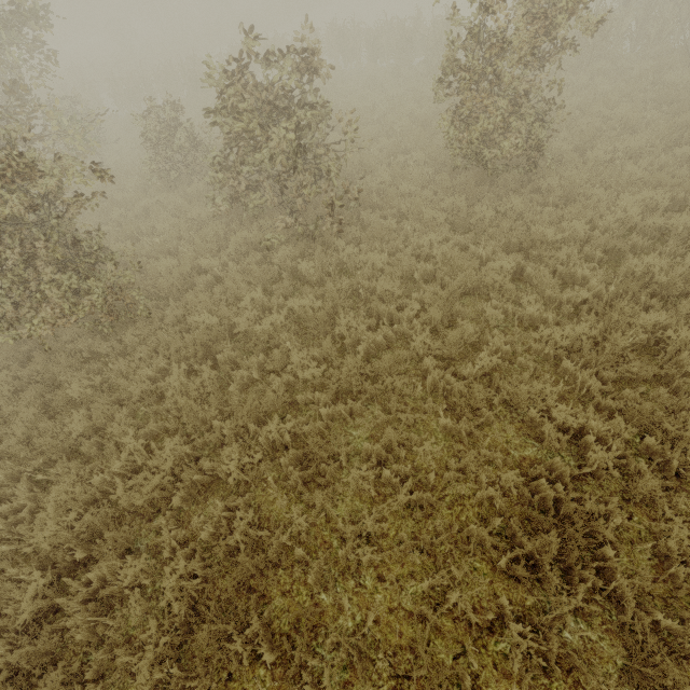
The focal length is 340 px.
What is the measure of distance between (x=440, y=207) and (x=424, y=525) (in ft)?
22.8

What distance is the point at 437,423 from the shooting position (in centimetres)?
507

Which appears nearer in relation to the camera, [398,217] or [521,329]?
[521,329]

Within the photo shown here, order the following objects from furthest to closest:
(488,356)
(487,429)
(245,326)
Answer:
(245,326) → (488,356) → (487,429)

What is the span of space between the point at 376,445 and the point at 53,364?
6230mm

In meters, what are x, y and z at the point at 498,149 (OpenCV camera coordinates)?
(3.32, -4.23, 7.45)

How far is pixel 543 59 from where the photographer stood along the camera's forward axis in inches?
259

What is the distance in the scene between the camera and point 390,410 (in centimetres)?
530

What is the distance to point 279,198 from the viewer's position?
1002 cm

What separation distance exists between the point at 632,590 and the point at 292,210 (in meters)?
8.71

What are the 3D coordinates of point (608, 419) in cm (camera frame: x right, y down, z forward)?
(350, 100, 459)

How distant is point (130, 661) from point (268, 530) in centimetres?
180

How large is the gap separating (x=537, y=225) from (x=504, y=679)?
6917mm

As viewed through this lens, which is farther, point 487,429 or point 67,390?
point 67,390

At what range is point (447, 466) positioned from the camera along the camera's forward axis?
15.3 feet

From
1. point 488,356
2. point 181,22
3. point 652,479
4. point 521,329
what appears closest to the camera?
point 652,479

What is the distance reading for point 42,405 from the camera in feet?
20.3

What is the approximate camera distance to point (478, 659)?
3416mm

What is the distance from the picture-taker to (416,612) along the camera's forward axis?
366cm

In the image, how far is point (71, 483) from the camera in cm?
504

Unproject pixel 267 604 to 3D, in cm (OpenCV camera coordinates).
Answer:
(-89, 298, 396)

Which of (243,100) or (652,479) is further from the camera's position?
(243,100)

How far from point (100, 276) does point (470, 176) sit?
8.39m
